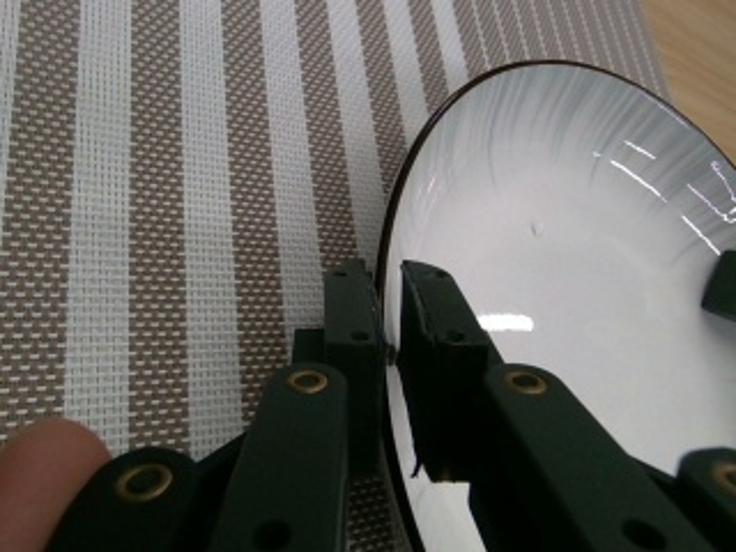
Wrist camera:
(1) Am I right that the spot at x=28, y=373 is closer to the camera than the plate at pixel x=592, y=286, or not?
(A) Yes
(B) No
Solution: A
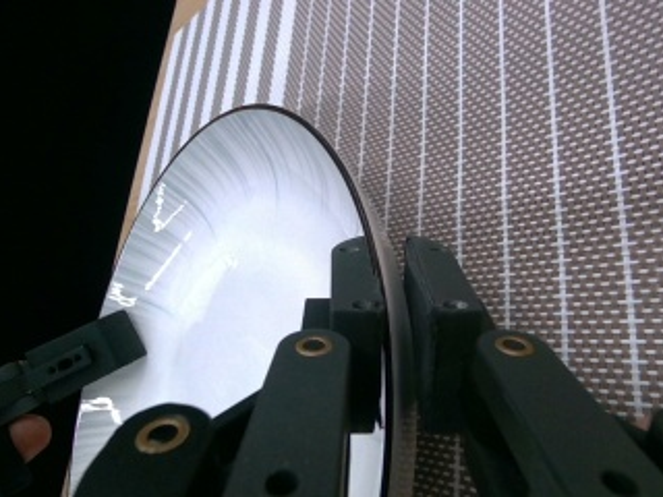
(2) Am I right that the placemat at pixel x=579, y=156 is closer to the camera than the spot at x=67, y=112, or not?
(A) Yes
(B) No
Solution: A
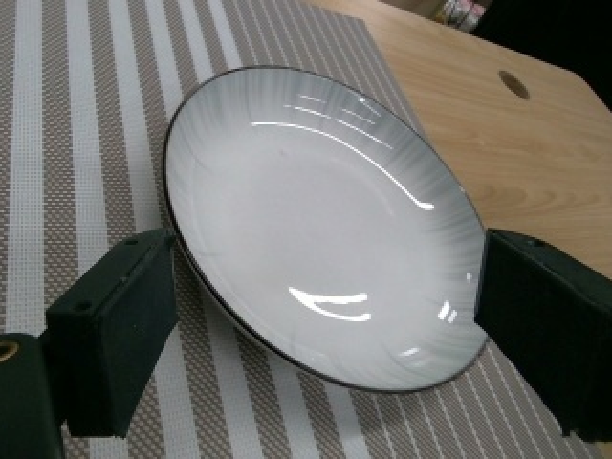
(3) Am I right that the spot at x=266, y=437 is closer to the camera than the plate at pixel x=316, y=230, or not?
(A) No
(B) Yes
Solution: B
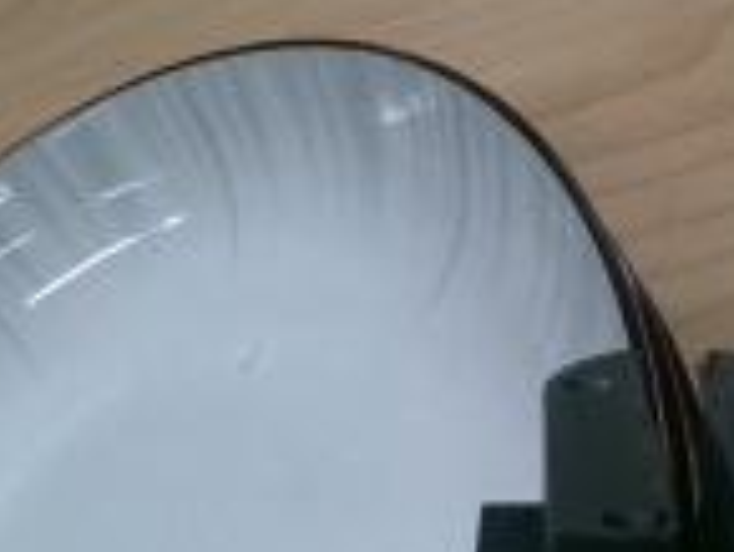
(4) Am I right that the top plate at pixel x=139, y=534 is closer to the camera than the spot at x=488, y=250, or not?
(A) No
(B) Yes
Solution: A
